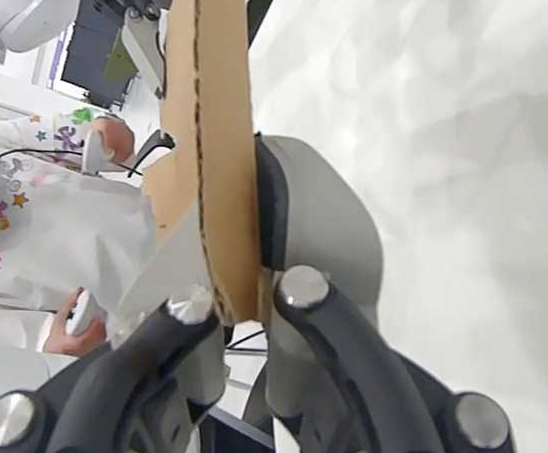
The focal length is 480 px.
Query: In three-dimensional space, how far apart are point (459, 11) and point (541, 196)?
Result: About 5.6 inches.
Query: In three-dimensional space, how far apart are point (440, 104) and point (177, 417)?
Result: About 10.3 inches.
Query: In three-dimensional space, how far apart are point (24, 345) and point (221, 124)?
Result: About 36.9 inches.
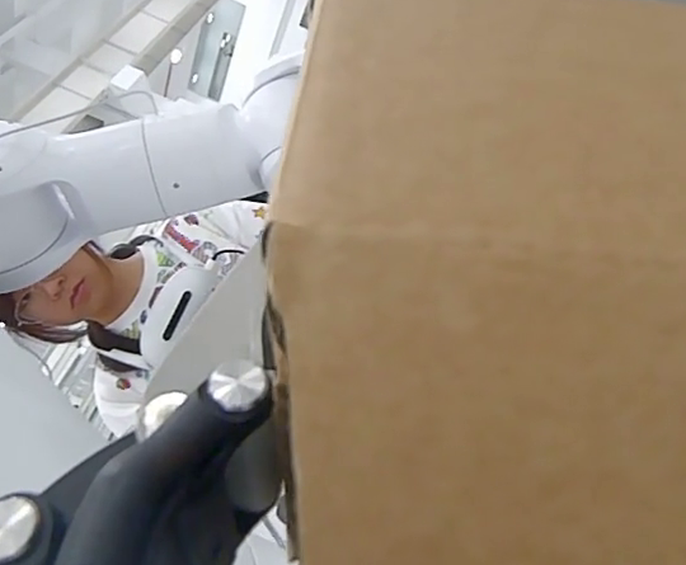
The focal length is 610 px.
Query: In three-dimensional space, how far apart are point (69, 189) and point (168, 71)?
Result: About 243.8 inches.
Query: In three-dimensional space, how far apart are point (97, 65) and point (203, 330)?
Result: About 256.6 inches.
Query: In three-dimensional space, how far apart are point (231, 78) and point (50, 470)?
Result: About 256.2 inches.
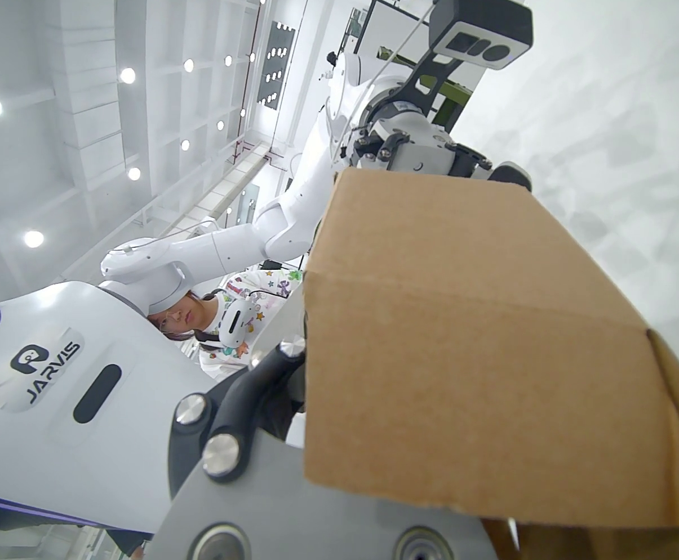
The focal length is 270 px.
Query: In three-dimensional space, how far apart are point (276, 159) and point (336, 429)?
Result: About 277.2 inches.
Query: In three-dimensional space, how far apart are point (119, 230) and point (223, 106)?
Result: About 132.3 inches.
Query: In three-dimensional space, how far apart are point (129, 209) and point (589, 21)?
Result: About 235.6 inches.
